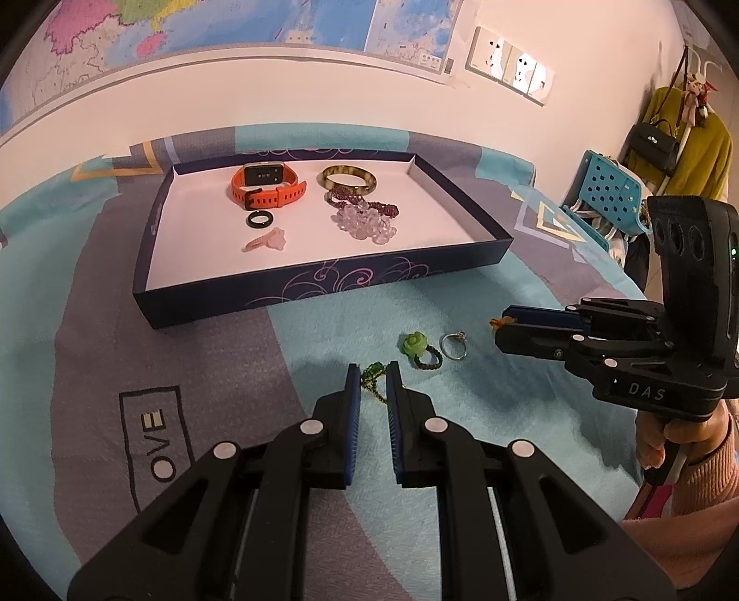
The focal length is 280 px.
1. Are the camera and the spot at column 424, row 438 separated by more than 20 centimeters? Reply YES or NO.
NO
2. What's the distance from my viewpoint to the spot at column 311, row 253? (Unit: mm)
208 millimeters
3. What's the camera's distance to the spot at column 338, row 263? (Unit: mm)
167 millimeters
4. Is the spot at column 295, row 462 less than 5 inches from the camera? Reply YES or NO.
YES
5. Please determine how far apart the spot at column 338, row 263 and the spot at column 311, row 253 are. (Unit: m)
0.050 meters
